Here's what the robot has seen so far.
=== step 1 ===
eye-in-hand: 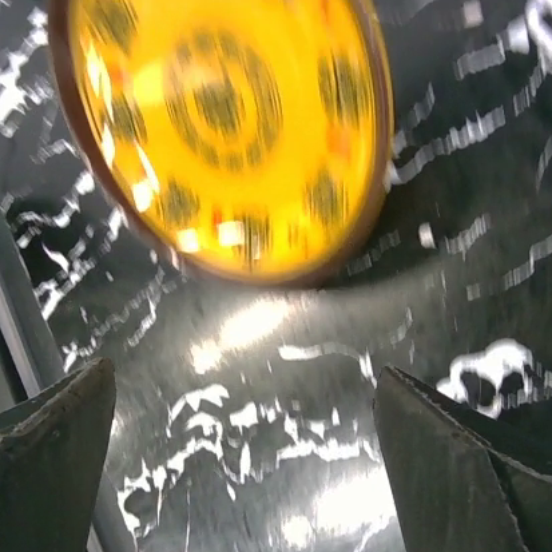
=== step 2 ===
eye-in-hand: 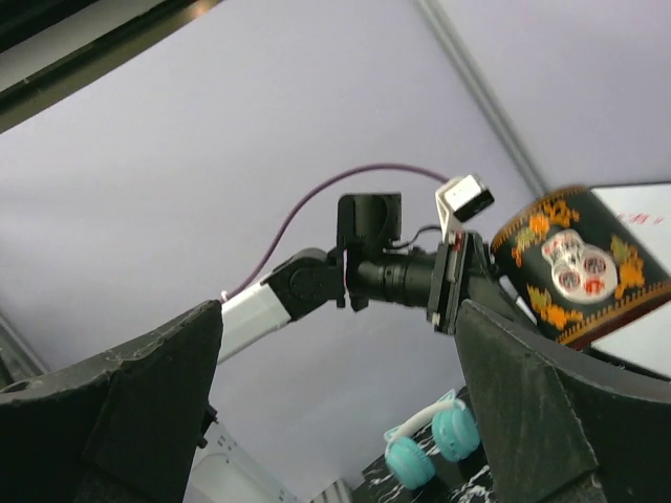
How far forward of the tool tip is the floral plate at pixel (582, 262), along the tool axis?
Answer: I'd say 11.7 centimeters.
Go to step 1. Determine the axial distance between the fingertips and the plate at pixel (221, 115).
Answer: 10.4 centimeters along the approach axis.
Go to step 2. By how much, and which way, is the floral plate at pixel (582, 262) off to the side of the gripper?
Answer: My estimate is 19.0 centimeters to the right.
